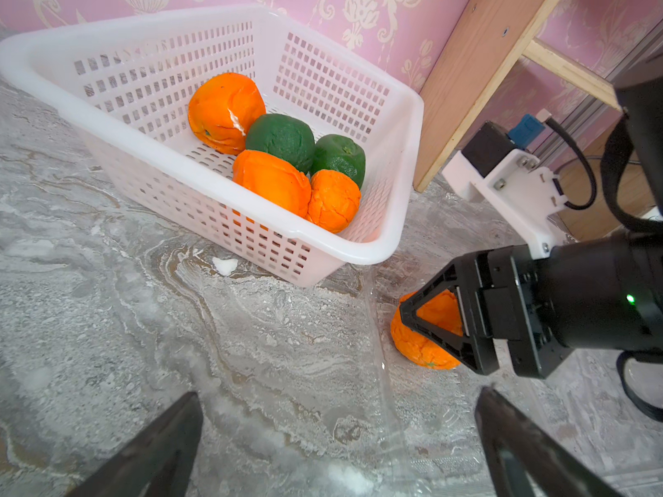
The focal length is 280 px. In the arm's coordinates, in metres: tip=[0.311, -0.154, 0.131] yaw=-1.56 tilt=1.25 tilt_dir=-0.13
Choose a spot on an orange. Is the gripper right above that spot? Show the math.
Orange: at (226, 104)
Spot straight below the gripper: (268, 457)
Gap right in the picture: about -0.099 m
Gap up in the picture: about 0.257 m
Picture right, in the arm's axes = (cos(yaw), sin(yaw)) = (cos(-1.56), sin(-1.56)) = (0.011, -1.000)
Picture up, in the arm's axes = (-sin(yaw), cos(yaw)) = (1.000, 0.011)
Move = gap right * picture right + gap up * picture up = -0.099 * (0.011, -1.000) + 0.257 * (1.000, 0.011) = (0.256, 0.102) m
New position = tip + move = (0.311, -0.154) + (0.256, 0.102) = (0.567, -0.052) m
Length of the move = sqrt(0.256^2 + 0.102^2) = 0.276 m
Lined up (within 0.02 m)? 0.276 >= 0.02, so no
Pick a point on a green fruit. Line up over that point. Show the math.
Green fruit: at (278, 135)
Spot straight below the gripper: (268, 457)
Gap right in the picture: about -0.044 m (measured parallel to the ground, though from here the point appears right of the landing spot)
Gap up in the picture: about 0.226 m
Picture right, in the arm's axes = (cos(yaw), sin(yaw)) = (cos(-1.56), sin(-1.56)) = (0.011, -1.000)
Picture up, in the arm's axes = (-sin(yaw), cos(yaw)) = (1.000, 0.011)
Move = gap right * picture right + gap up * picture up = -0.044 * (0.011, -1.000) + 0.226 * (1.000, 0.011) = (0.226, 0.046) m
New position = tip + move = (0.311, -0.154) + (0.226, 0.046) = (0.537, -0.108) m
Length of the move = sqrt(0.226^2 + 0.046^2) = 0.231 m
Lined up to begin with (within 0.02 m)? 0.231 >= 0.02, so no
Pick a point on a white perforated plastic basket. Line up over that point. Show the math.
White perforated plastic basket: at (118, 73)
Spot straight below the gripper: (268, 457)
Gap right in the picture: about -0.175 m
Gap up in the picture: about 0.220 m
Picture right, in the arm's axes = (cos(yaw), sin(yaw)) = (cos(-1.56), sin(-1.56)) = (0.011, -1.000)
Picture up, in the arm's axes = (-sin(yaw), cos(yaw)) = (1.000, 0.011)
Move = gap right * picture right + gap up * picture up = -0.175 * (0.011, -1.000) + 0.220 * (1.000, 0.011) = (0.218, 0.177) m
New position = tip + move = (0.311, -0.154) + (0.218, 0.177) = (0.529, 0.023) m
Length of the move = sqrt(0.218^2 + 0.177^2) = 0.281 m
Lined up to begin with (within 0.02 m)? 0.281 >= 0.02, so no
